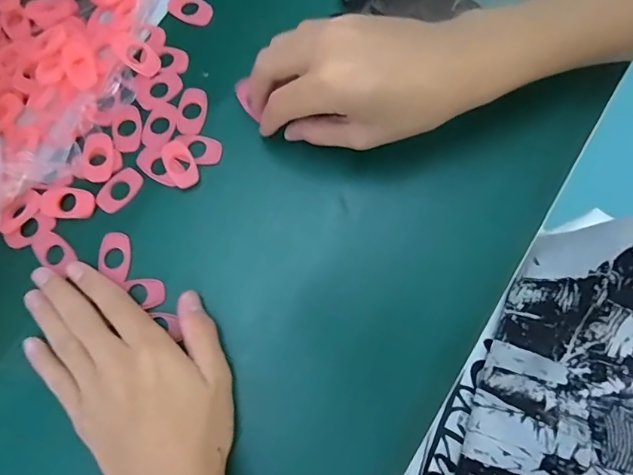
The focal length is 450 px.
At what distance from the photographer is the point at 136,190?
0.288 m

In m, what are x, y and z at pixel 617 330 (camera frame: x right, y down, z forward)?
(0.181, 0.056, 0.289)

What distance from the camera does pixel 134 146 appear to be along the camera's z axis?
0.293 meters

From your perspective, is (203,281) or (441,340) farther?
(441,340)

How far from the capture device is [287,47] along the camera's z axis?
24.8cm

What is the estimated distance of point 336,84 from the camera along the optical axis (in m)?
0.230

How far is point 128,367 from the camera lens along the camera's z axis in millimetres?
240

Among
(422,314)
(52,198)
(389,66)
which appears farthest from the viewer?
(422,314)

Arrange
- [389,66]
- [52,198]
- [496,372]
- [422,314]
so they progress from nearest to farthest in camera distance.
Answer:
[389,66]
[52,198]
[422,314]
[496,372]

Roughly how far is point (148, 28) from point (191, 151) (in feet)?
0.326

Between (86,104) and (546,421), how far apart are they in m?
0.389

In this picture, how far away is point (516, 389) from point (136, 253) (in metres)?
0.293

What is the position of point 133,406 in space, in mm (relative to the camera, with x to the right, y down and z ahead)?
(-96, 88, 231)

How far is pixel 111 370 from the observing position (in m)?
0.242

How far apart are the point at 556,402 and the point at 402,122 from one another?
226 millimetres

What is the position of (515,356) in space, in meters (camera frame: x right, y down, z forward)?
(0.155, 0.093, 0.369)

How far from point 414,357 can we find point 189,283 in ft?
0.543

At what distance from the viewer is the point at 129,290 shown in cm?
27.1

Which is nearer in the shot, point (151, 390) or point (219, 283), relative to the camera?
point (151, 390)

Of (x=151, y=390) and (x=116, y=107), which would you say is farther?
(x=116, y=107)

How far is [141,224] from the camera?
284mm

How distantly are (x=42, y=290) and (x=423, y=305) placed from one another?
250 millimetres

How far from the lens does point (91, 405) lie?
9.50 inches
